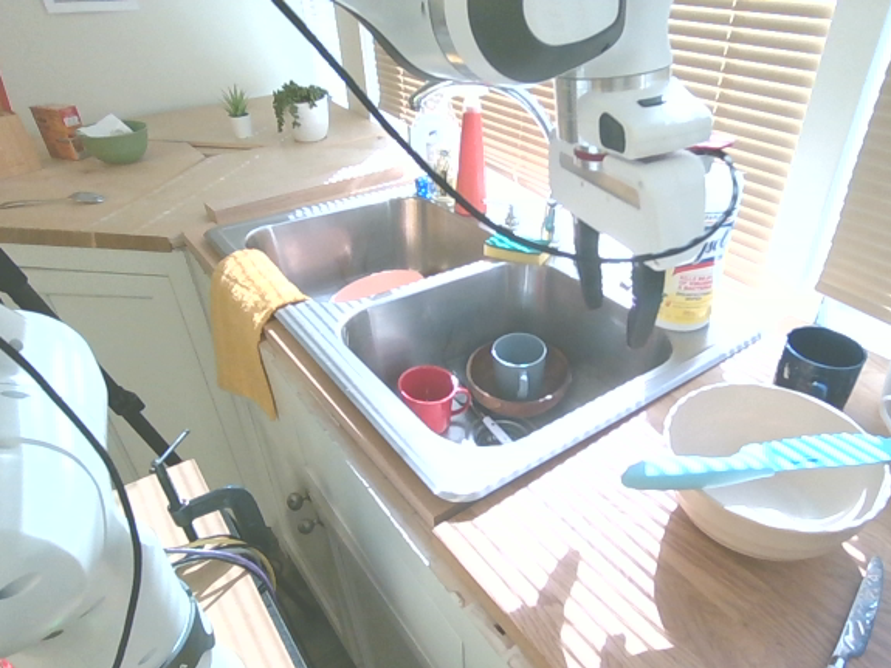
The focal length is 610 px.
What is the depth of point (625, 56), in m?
0.41
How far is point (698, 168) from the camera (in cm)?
41.3
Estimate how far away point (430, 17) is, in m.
0.38
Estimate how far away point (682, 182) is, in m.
0.41
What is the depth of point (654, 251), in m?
0.43
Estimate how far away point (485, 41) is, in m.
0.35
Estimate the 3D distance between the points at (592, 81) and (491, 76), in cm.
8.0
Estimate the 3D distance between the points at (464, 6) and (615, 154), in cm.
14.2
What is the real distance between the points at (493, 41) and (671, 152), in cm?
14.3
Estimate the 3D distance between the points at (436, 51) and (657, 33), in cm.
15.1
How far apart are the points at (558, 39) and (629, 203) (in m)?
0.13
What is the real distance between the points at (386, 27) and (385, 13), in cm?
0.9
